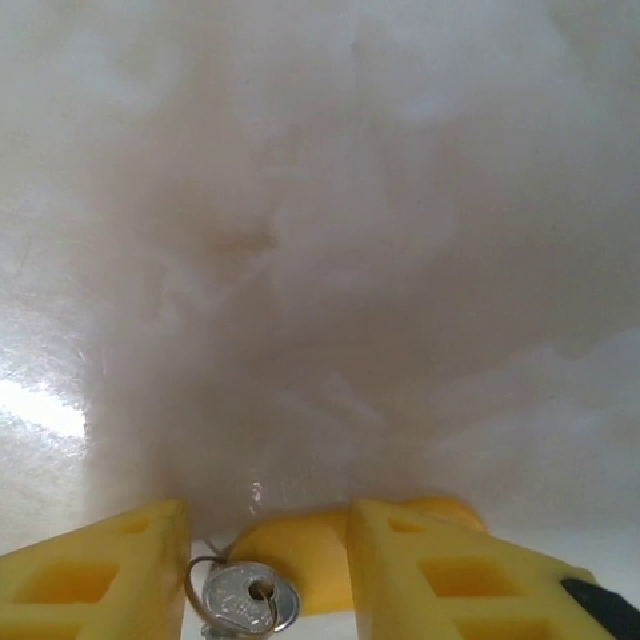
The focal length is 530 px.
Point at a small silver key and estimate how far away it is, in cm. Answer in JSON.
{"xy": [235, 587], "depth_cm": 9.9}
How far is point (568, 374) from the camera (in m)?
0.09
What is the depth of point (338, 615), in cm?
10.3
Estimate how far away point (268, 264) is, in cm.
7.9
